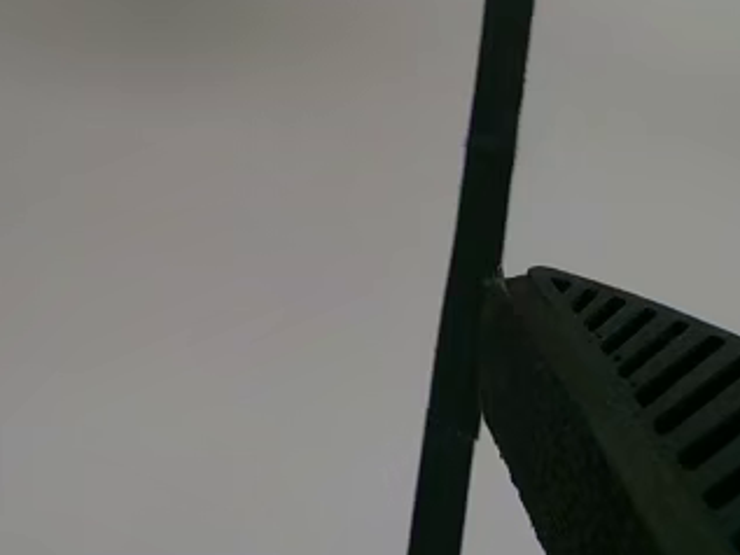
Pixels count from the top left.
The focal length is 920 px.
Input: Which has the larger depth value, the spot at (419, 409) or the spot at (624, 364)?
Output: spot at (419, 409)
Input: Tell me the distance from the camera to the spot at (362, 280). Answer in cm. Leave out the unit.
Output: 34.1
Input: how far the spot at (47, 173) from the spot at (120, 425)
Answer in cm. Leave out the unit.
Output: 9.9
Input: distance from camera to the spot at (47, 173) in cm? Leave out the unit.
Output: 33.4
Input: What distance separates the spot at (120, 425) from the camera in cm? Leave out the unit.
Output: 32.2
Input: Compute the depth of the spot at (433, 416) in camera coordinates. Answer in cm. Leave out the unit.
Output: 33.6
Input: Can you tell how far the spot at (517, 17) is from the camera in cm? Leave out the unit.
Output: 36.5
